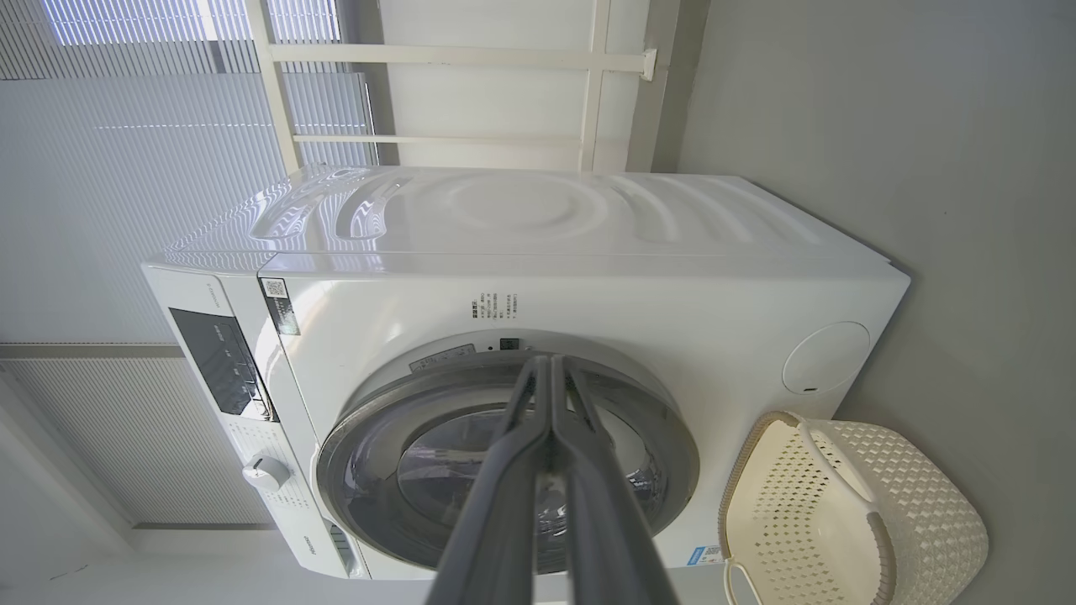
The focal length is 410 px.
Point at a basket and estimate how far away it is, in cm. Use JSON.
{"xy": [853, 528], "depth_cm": 52.2}
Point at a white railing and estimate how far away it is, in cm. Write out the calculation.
Pixel: (592, 60)
Edges: (265, 86), (601, 86)
Size in pixels = 601 - 265 = 336 px
Actual size ~ 82.0 cm
Depth = focal length * actual size / size in pixels = 410 * 82.0 / 336 = 100.1 cm
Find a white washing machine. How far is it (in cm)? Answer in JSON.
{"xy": [367, 295], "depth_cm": 38.9}
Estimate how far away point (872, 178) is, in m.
0.47
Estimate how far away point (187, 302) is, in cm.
40.2
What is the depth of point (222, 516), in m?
1.95
